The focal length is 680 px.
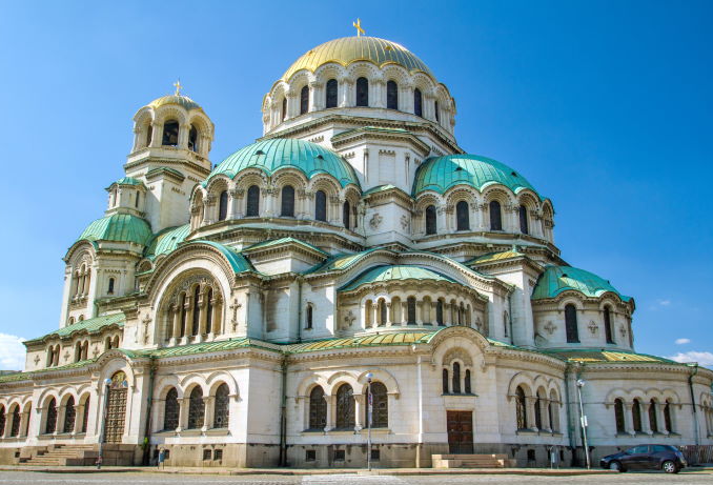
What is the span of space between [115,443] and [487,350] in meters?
16.9

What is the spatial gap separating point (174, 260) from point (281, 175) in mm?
7251

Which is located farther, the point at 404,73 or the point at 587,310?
the point at 404,73

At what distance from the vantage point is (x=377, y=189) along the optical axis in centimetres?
3884

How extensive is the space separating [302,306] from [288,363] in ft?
11.4

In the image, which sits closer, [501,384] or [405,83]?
[501,384]

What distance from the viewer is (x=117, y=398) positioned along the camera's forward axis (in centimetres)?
3190

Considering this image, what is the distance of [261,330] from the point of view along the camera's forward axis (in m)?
32.4

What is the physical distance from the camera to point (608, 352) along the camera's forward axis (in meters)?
35.0

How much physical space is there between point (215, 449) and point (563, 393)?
1660 cm

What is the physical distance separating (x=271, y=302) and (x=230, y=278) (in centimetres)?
232

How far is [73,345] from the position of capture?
4231 cm

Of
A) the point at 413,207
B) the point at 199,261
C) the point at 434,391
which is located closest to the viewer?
the point at 434,391

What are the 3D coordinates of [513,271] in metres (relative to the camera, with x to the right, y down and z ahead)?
(8.21, 1.54, 35.65)

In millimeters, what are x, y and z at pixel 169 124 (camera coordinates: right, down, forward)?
(-14199, -8962, 52059)

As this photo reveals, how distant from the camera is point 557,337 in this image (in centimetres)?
3592

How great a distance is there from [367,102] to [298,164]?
353 inches

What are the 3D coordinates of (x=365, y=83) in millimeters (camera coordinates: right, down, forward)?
(582, -10340, 44489)

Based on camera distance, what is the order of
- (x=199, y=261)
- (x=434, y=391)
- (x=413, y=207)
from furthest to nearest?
(x=413, y=207), (x=199, y=261), (x=434, y=391)

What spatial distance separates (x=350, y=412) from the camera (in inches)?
1118

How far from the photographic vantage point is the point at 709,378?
36544mm

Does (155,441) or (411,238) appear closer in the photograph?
(155,441)

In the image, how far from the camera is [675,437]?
33.4 m
